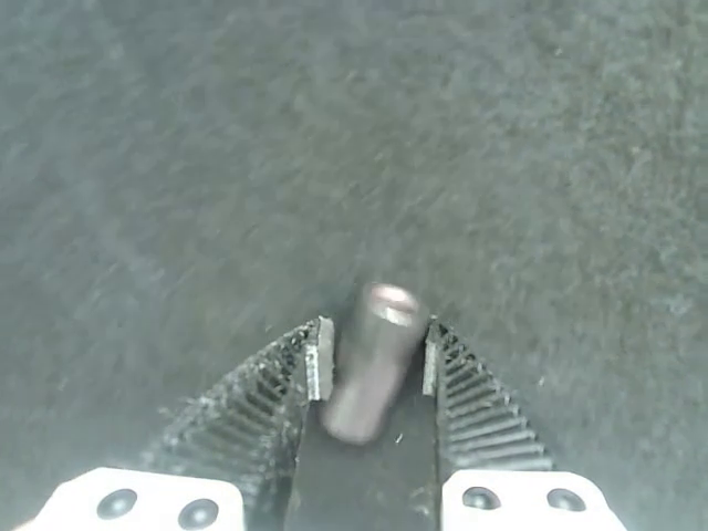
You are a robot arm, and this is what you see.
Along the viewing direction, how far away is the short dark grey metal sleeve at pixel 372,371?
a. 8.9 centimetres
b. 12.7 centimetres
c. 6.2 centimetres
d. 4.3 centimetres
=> b
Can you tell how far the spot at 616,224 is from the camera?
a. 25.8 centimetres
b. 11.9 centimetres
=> b
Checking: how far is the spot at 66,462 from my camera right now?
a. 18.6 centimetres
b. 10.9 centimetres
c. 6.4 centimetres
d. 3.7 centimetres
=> a
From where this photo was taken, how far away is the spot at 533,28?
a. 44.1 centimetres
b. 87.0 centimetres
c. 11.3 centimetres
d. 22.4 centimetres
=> c
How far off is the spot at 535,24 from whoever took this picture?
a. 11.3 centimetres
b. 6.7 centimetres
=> a
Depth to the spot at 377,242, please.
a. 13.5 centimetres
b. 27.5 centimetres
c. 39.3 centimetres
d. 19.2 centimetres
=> a
